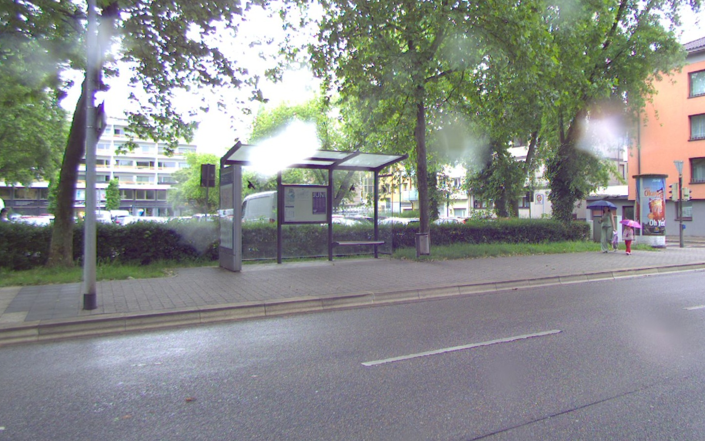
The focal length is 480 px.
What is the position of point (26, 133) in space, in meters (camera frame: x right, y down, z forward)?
(-33.71, -8.67, 51.26)

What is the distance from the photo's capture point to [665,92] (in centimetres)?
3242

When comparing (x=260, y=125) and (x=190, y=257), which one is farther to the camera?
(x=260, y=125)

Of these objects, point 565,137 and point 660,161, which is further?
point 660,161

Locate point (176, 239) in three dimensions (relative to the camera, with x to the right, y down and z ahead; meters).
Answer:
(-4.77, 0.49, 13.43)

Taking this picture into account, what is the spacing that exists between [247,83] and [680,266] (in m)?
13.3

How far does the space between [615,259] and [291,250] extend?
30.9 feet

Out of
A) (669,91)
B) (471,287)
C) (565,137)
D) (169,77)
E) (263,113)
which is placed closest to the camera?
(471,287)

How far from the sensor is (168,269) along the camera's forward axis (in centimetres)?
1096

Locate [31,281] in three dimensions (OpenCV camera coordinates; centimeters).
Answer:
(-583, 106, 911)

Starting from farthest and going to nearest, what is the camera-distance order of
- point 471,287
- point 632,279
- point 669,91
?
point 669,91 → point 632,279 → point 471,287

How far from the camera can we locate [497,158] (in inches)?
1064

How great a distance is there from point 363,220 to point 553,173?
9594 millimetres

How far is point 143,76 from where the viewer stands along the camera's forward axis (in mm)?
15023

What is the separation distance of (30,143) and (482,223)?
2135 inches

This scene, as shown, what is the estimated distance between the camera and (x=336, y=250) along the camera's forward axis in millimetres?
16007

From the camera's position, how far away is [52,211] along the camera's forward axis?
11.1 m

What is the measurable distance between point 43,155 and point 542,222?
168ft

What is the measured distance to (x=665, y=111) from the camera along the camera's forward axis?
32507 mm

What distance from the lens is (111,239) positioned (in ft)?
41.4

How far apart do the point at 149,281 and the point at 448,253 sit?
8.09 meters

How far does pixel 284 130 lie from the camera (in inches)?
1640

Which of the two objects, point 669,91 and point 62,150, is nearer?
point 62,150
